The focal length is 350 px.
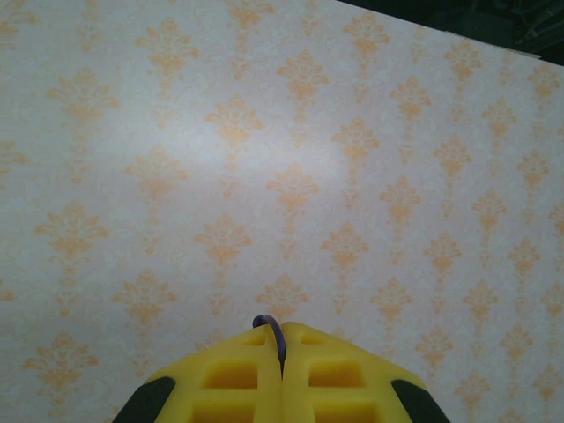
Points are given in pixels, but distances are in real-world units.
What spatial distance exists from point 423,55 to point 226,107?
0.837 feet

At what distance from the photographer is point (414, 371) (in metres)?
0.44

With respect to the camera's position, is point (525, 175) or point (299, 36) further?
point (525, 175)

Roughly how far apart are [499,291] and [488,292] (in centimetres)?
1.9

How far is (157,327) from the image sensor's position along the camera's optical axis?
0.35 metres

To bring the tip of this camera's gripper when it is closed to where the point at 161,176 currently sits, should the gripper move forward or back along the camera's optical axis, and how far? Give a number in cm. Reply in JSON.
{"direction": "forward", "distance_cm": 25.1}

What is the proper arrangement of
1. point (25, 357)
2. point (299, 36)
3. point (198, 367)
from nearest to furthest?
point (198, 367) → point (25, 357) → point (299, 36)

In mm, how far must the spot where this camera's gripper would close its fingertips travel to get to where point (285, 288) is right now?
297

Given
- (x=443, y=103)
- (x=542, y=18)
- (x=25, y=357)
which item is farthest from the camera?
(x=542, y=18)

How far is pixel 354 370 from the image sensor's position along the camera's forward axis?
0.229 ft

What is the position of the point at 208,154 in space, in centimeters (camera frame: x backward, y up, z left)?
(-35.7, 5.9, 7.1)

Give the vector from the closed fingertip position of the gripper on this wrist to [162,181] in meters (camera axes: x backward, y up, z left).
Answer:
(-0.251, 0.065, 0.116)

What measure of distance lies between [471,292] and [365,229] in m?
0.19

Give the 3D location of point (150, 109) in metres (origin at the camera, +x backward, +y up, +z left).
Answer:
(-0.339, 0.101, 0.125)

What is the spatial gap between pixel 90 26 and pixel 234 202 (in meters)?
0.21

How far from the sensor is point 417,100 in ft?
1.40

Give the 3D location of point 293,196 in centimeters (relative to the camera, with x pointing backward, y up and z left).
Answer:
(-38.6, 1.7, -1.8)

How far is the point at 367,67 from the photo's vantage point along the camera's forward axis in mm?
403

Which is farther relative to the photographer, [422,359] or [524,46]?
[524,46]

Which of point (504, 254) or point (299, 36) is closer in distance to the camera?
point (299, 36)

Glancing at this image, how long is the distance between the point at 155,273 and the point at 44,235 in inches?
4.12

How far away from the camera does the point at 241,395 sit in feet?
0.20

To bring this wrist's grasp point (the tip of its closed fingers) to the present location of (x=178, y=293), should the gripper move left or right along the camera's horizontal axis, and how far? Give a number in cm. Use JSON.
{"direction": "left", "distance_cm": 10.2}

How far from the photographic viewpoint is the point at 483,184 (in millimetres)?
463

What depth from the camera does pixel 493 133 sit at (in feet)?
1.52

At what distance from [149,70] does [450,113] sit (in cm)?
36.3

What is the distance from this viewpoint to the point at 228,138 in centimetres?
36.2
